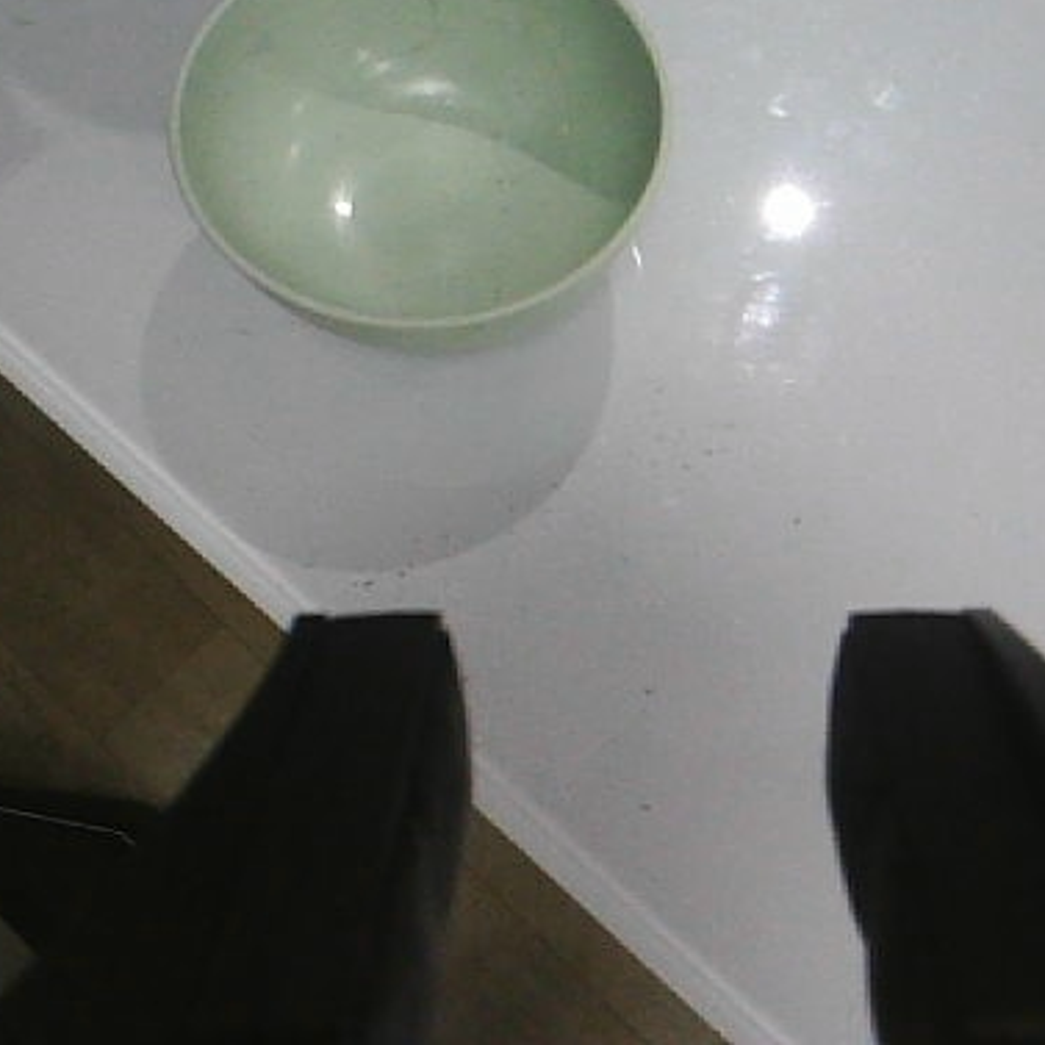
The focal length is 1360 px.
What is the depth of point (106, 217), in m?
0.42
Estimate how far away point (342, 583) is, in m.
0.37
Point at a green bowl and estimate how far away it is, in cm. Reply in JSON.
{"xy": [417, 123], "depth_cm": 43.9}
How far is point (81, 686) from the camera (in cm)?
106.3
